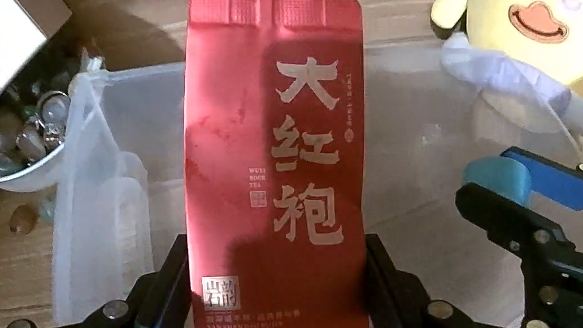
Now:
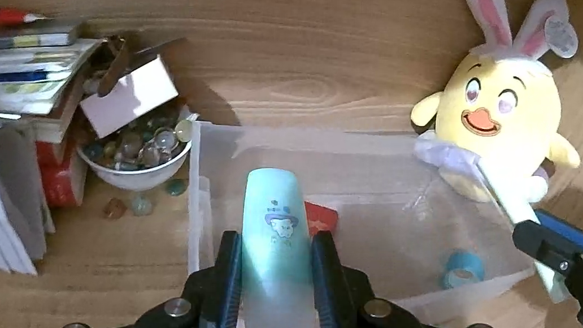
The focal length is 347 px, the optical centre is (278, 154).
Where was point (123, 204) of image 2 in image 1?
[32, 211]
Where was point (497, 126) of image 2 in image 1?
[563, 29]
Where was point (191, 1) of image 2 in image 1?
out of view
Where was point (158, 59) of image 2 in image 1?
out of view
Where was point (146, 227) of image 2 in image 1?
hidden
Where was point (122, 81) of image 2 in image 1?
out of view
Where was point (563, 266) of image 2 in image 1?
moved
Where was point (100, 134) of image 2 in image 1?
out of view
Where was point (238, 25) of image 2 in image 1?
out of view
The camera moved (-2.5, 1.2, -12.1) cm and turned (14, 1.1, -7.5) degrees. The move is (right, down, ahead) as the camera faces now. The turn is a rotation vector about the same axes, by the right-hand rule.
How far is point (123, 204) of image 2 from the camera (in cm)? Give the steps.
Match in image 1: (32, 211)
Lens distortion: too large to triangulate
Depth ≈ 28.2 cm
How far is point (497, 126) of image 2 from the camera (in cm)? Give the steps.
Match in image 1: (563, 29)
Lens distortion: too large to triangulate
Depth ≈ 30.8 cm
